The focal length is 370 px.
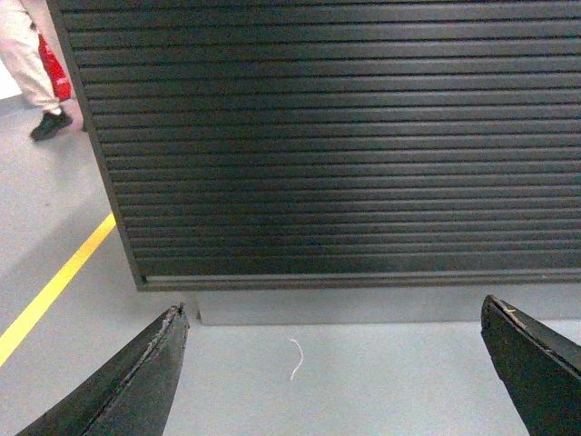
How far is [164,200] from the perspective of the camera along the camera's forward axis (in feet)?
2.091

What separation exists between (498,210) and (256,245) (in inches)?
17.31

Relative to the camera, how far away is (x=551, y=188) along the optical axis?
62.3cm

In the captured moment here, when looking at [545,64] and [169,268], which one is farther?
[169,268]

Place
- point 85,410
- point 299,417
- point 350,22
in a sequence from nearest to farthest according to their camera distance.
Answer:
point 85,410 → point 350,22 → point 299,417

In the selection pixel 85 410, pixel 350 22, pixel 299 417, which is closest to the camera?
pixel 85 410

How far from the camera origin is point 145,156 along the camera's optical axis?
601 mm

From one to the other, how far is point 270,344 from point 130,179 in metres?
0.443

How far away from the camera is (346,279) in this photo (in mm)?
722

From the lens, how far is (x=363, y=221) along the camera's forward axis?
2.135ft

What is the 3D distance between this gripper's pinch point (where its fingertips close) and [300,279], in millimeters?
633

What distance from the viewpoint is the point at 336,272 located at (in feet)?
2.315

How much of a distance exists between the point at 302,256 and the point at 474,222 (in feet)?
1.042

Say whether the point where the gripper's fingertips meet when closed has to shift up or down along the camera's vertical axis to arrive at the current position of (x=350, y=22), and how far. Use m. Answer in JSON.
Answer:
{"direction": "up", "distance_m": 0.301}

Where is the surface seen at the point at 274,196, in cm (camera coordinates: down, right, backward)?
(-4.9, -4.1, -62.9)

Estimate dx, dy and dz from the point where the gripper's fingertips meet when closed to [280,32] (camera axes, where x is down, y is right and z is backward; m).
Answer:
(-0.291, -0.034, -0.406)

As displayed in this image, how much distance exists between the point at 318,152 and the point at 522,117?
1.053 ft

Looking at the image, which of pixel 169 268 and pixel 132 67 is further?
pixel 169 268

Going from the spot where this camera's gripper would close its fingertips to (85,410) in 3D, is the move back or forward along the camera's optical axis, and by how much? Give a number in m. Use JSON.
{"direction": "back", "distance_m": 0.035}

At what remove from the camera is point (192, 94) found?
0.547 m

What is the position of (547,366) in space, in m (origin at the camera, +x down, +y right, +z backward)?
(0.030, 0.052, -0.075)

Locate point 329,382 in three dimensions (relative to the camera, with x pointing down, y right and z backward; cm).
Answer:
(31.0, 6.0, -71.4)

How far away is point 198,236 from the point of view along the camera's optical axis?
674mm

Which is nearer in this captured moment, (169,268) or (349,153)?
(349,153)

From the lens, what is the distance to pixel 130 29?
0.507 m

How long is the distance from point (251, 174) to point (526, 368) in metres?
0.557

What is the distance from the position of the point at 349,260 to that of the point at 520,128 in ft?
1.171
